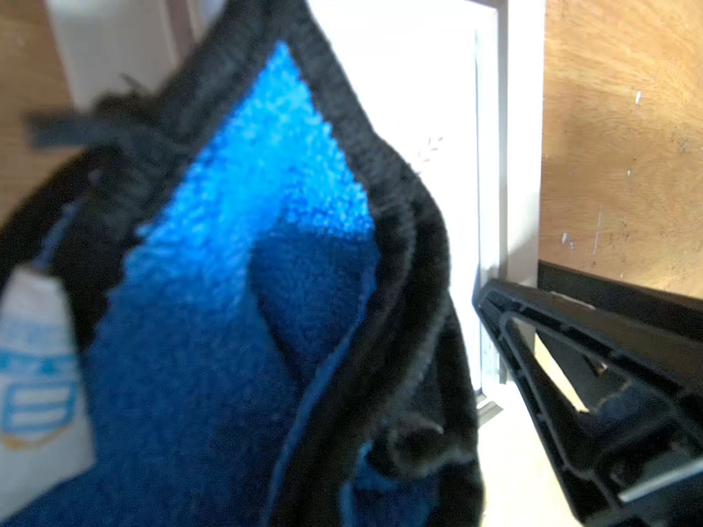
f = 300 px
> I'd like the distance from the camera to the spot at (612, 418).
9.6 centimeters.
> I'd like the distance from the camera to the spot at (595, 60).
16.9 centimeters.
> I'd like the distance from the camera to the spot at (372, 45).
8.7 centimeters.
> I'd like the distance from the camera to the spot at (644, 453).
8.7 centimeters.
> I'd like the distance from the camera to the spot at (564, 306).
10.4 centimeters.
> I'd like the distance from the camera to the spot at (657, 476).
8.5 centimeters.
